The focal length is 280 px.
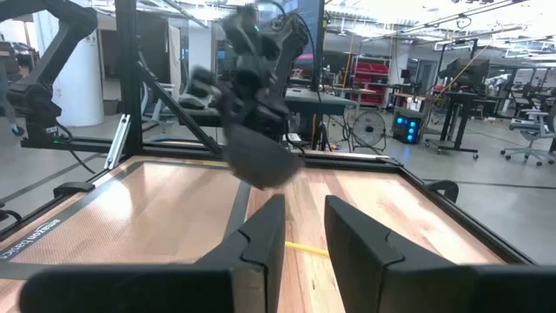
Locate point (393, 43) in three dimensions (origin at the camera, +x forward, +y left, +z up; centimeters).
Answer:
(501.2, -203.5, 202.8)

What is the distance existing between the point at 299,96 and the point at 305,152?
0.461 metres

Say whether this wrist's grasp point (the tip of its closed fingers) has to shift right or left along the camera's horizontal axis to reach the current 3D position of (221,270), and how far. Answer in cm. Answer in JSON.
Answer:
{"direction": "left", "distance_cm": 1.8}

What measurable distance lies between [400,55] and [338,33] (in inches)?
47.40

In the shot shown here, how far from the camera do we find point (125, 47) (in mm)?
659

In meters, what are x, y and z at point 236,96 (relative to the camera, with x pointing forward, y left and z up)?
(0.492, 0.074, 0.107)

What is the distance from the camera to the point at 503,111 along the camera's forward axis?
5.129 metres

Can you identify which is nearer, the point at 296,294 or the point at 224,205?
the point at 296,294

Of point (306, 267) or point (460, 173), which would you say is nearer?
point (306, 267)

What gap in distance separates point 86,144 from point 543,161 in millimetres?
5709

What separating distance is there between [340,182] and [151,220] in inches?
16.72

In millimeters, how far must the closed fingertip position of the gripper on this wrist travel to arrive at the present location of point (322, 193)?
518

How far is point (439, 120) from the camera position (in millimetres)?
4851

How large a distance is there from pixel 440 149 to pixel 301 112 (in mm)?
3889

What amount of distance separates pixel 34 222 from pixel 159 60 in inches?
158.01

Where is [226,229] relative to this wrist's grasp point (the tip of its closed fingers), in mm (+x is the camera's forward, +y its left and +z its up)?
(340, 95, -97)

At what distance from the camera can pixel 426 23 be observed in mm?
5012

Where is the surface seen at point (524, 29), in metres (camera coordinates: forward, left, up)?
(4.802, -4.210, 2.188)

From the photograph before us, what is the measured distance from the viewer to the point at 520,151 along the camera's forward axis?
4.336 meters

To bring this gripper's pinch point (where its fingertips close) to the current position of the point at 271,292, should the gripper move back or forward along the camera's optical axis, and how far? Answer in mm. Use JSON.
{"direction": "back", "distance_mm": 41}

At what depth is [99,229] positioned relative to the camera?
1.378 feet

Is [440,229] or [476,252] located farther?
[440,229]

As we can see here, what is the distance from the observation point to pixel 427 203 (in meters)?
0.612

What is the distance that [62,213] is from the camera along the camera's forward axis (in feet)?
1.478

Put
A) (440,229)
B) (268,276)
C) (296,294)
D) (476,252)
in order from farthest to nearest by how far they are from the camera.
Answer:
(440,229) > (476,252) > (296,294) > (268,276)

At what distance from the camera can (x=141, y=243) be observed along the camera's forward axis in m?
0.399

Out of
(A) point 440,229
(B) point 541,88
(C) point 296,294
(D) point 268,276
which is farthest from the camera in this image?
(B) point 541,88
